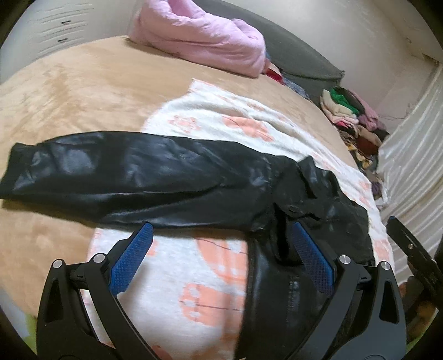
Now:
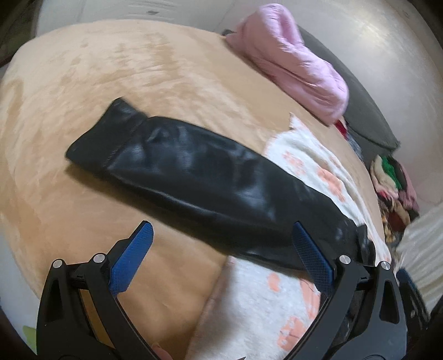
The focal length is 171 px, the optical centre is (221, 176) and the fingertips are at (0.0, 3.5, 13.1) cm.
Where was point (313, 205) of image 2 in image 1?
[208, 156]
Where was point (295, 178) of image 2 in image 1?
[176, 138]
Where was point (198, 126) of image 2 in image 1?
[74, 134]
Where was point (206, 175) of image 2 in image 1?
[79, 171]
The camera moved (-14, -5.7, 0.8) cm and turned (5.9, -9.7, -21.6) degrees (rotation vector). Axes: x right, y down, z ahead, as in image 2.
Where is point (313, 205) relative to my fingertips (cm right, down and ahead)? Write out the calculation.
Same point in image 1: (208, 156)
Lens distortion: too large to triangulate
Depth ≈ 26.9 cm
Right of the camera ≈ 16.2 cm
Down from the camera ≈ 5.2 cm
From the fingertips = (right, down, depth) − fingertips = (16.2, 5.2, 26.9) − (0.0, 3.5, 13.1) = (16.2, 1.7, 13.8) cm
Between the fingers? no
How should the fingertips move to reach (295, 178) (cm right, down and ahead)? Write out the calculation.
Same point in image 1: (176, 138)
Lens distortion: too large to triangulate
Depth ≈ 28.2 cm
Right of the camera ≈ 13.0 cm
Down from the camera ≈ 0.3 cm
From the fingertips = (right, down, depth) − fingertips = (13.0, 0.3, 28.2) − (0.0, 3.5, 13.1) = (13.0, -3.2, 15.1) cm
Between the fingers? no
